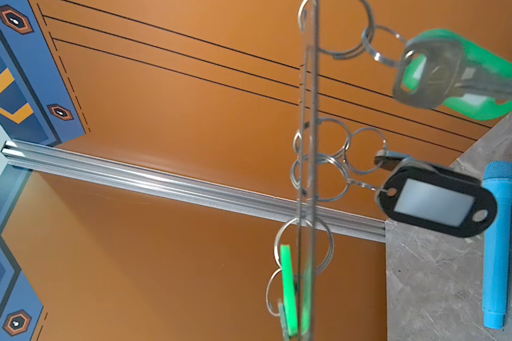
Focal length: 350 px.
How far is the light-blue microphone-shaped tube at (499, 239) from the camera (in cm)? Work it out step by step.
Physical size ~ 23.2 cm
Opposite edges: (499, 161), (499, 328)
Size in the image = 328 - 161 = 167 px
Depth = focal length * physical size / size in the image = 350 * 23.2 / 167 = 48.6 cm
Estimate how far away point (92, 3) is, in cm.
48.7
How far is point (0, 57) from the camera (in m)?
0.59
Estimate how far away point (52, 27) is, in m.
0.53
